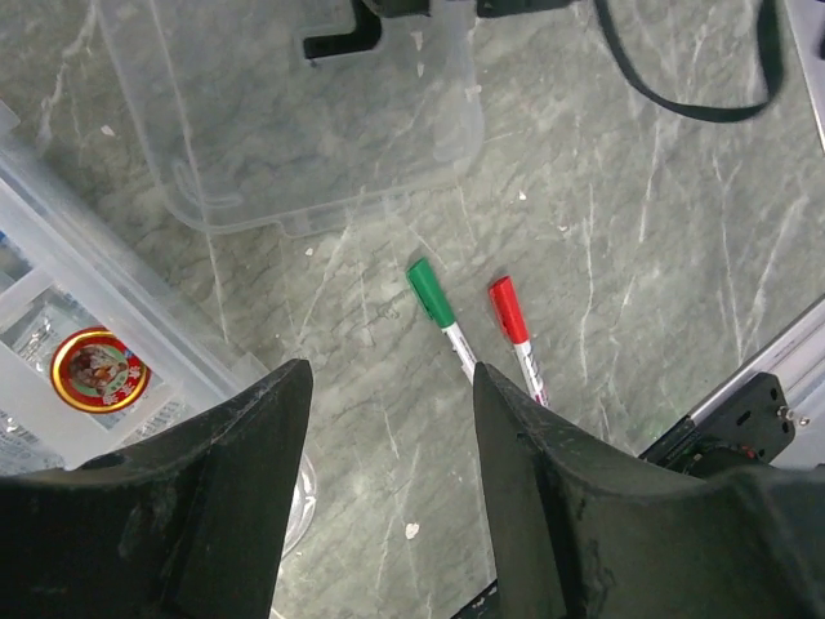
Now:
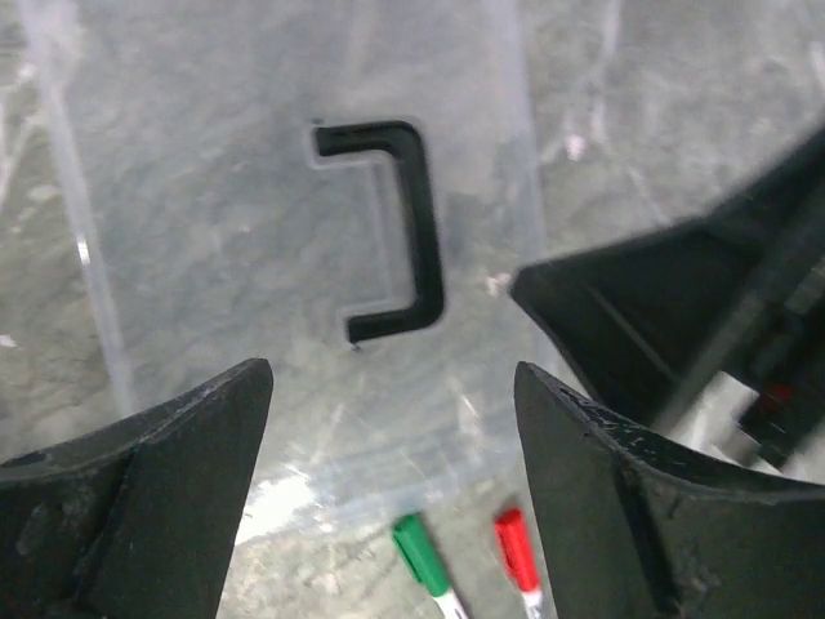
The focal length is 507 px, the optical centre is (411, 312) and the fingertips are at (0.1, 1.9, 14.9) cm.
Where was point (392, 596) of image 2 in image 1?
[414, 349]
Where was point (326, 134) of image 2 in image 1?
out of view
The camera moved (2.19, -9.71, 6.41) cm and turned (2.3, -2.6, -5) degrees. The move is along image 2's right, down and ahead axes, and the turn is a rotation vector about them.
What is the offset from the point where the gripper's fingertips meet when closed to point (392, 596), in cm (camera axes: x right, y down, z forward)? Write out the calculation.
Same point in image 1: (414, 349)
Lens distortion: small
Without the rotation = (414, 349) rotated by (-2.3, 2.6, 5) degrees = (433, 371)
Disparity in y = 371 − 596 = -225 px
Pixels from centre = 371 − 312 = 59 px
Depth = (focal length × move down − pixels from centre × move ahead) ÷ disparity = (507 × (-9.71) − 59 × 6.41) ÷ (-225) = (-4922.97 − 378.19) ÷ (-225) = -5301.16 ÷ (-225) = 23.6 cm
Right of the camera ≈ -0.9 cm
Down from the camera ≈ 13.4 cm
From the fingertips = (right, down, depth) − fingertips = (-0.9, 13.4, 23.6) − (0.1, 1.9, 14.9) = (-1.0, 11.5, 8.7) cm
Between the fingers? no
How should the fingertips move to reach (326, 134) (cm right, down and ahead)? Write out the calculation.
Same point in image 1: out of view, so can't triangulate
Depth by eye ≈ 18.2 cm
Right of the camera = (x − centre x) × depth ÷ focal length = (326 − 411) × 18.2 ÷ 507 = -3.1 cm
Down from the camera = (y − centre y) × depth ÷ focal length = (134 − 312) × 18.2 ÷ 507 = -6.4 cm
From the fingertips = (right, down, depth) − fingertips = (-3.1, -6.4, 18.2) − (0.1, 1.9, 14.9) = (-3.2, -8.3, 3.3) cm
Between the fingers? no
